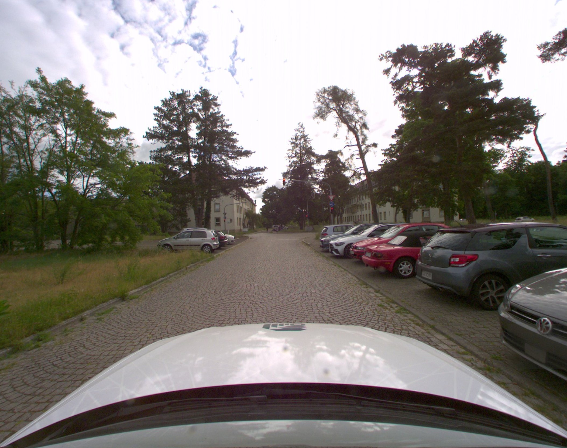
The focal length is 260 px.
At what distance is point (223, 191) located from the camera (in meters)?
36.8

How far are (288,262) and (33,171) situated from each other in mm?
14316

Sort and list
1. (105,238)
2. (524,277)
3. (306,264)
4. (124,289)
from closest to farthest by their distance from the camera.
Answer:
(524,277) → (124,289) → (306,264) → (105,238)

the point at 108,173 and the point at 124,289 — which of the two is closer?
the point at 124,289

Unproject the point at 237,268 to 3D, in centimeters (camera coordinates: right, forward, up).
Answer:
(-167, 959, -161)

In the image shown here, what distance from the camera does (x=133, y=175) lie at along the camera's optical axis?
536 inches

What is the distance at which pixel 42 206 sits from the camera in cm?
1584

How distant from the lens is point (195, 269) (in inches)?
399

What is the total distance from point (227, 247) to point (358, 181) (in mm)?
23699

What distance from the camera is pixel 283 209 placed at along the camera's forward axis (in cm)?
7119

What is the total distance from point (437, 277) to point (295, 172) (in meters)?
57.1

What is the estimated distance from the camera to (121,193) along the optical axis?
48.1ft

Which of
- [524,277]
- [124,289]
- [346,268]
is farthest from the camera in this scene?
[346,268]

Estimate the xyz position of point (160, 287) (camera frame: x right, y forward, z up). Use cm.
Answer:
(-349, 735, -176)

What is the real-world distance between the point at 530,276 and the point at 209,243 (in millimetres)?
15161

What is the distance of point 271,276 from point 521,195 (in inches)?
3949

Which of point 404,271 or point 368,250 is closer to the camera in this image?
point 404,271

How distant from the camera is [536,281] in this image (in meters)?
2.88

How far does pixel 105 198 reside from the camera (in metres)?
14.5

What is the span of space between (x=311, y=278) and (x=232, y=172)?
28.9 metres

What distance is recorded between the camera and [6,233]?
12.8 m

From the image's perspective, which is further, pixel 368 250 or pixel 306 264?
pixel 306 264

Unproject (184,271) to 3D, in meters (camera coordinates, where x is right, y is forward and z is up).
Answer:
(-3.78, 9.94, -1.80)
